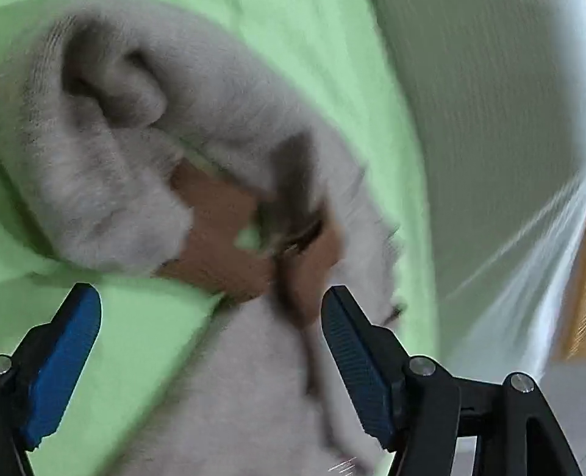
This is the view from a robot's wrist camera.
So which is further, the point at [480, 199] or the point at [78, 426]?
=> the point at [480, 199]
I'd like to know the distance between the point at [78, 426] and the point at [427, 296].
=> 548 mm
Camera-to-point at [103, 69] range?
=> 103 mm
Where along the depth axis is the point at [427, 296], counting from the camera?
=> 581 mm
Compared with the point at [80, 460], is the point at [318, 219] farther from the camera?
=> yes
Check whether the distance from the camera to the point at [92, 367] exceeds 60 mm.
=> yes
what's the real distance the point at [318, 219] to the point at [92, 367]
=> 157 mm
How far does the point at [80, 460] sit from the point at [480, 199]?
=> 562 mm
